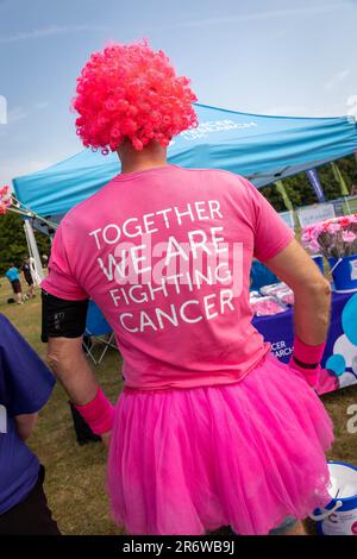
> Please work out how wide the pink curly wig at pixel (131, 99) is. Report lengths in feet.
It measures about 1.0 ft.
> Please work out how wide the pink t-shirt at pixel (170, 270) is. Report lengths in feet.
It measures about 1.9 ft.
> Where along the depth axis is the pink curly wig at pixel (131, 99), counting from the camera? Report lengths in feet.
I'd estimate 4.7 ft.
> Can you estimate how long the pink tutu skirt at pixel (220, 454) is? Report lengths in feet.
Approximately 1.8 ft.
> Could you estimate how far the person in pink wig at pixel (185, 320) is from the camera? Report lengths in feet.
Close to 4.7 ft.
